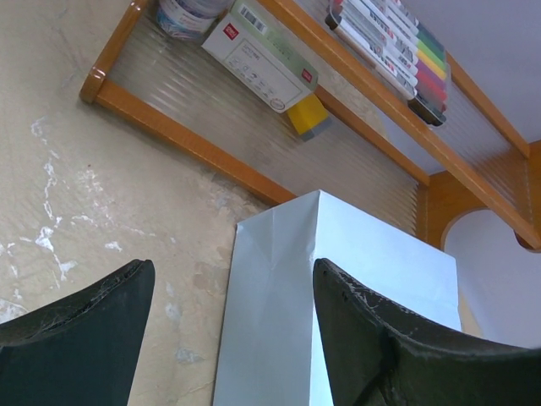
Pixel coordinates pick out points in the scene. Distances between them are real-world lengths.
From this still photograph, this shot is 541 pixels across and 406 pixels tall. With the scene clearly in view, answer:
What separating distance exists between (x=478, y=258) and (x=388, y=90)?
0.42 metres

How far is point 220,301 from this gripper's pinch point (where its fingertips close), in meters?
0.20

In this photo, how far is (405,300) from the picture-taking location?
0.32m

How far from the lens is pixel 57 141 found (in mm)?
276

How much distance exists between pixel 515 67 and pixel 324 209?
14.21 inches

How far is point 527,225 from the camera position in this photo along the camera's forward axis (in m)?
0.42

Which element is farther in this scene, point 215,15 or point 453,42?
point 453,42

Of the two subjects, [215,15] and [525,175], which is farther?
[525,175]

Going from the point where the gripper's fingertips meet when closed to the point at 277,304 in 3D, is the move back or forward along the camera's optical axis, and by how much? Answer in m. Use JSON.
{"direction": "forward", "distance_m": 0.130}

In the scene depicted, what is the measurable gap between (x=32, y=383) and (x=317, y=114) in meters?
0.40

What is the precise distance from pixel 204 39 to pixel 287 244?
225 millimetres

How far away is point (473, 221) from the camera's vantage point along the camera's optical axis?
0.58 meters

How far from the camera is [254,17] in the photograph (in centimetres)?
34.6

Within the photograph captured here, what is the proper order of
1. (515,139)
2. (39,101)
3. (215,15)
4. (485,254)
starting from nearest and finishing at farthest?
1. (39,101)
2. (215,15)
3. (515,139)
4. (485,254)

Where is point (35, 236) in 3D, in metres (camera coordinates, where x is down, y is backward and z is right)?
(0.024, -0.249, -0.169)

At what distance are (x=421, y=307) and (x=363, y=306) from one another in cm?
27.2

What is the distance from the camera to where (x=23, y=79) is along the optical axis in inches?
10.68

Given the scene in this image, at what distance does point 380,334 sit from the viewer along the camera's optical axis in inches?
3.02

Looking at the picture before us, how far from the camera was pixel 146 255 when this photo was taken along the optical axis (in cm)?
29.8

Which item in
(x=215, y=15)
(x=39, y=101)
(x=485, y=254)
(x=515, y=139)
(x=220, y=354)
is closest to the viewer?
(x=39, y=101)

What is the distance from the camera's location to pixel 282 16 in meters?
0.24

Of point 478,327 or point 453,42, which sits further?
point 478,327

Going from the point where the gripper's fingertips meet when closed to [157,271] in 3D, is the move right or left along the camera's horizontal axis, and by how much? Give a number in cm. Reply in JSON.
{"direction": "left", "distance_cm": 7.9}

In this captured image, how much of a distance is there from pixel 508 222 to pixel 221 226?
1.002 ft

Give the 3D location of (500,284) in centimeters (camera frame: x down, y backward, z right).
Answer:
(12.9, -59.0, 36.2)

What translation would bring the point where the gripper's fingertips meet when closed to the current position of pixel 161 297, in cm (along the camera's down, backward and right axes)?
(5.3, -14.9, -7.5)

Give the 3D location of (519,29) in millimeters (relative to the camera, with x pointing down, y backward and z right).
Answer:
(-205, -446, 293)
